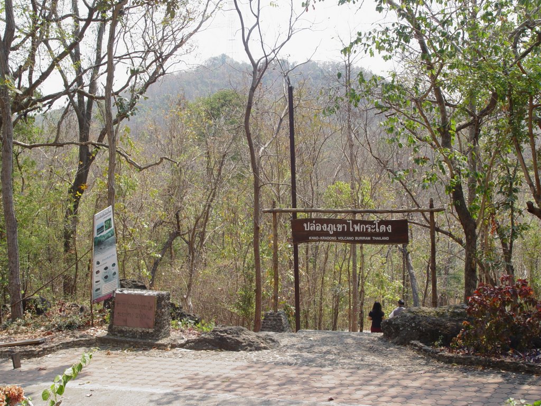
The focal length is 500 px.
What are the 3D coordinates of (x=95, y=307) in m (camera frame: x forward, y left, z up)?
(9.97, 3.51, -2.09)

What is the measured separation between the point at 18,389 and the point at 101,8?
9.30 meters

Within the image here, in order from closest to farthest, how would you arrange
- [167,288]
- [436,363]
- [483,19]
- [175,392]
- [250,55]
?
[175,392] → [436,363] → [483,19] → [250,55] → [167,288]

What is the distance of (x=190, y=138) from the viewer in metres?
21.7

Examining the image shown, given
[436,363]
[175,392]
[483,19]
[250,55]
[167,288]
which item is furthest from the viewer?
[167,288]

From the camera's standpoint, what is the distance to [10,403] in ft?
11.4

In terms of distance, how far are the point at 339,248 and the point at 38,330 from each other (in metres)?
18.0

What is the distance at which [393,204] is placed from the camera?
22.2 m

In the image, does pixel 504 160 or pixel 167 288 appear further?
pixel 167 288

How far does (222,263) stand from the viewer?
20781 mm

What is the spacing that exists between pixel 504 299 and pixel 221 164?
15.3 m

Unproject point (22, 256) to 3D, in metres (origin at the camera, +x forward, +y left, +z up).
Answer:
(14.80, 7.37, -1.58)

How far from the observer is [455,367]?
6.38 meters

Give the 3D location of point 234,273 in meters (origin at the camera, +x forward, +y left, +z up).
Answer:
(20.53, 1.47, -2.89)

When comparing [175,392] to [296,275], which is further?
[296,275]

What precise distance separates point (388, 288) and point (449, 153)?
1395cm

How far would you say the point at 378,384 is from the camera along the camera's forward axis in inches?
225

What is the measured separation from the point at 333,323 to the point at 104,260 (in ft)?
55.4

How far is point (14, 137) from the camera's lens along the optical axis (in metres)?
14.0

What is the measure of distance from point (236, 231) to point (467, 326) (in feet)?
50.2

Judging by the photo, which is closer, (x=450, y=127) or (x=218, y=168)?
(x=450, y=127)

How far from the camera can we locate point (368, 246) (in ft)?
86.0

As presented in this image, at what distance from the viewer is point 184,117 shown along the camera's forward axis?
20469 millimetres
